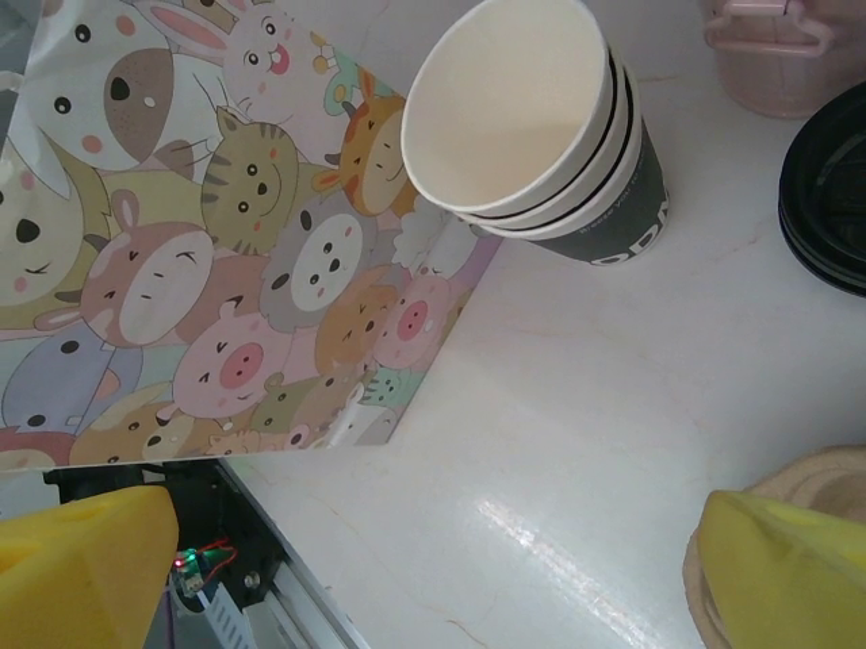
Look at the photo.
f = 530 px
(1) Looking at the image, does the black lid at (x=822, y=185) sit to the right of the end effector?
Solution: yes
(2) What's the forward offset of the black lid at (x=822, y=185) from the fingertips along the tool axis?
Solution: About 6.5 inches.
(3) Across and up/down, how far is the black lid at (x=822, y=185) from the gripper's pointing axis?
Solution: 6.6 inches right, 0.9 inches up.
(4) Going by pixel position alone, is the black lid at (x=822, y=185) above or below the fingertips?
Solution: Above.
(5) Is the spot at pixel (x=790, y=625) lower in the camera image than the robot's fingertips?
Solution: Yes.
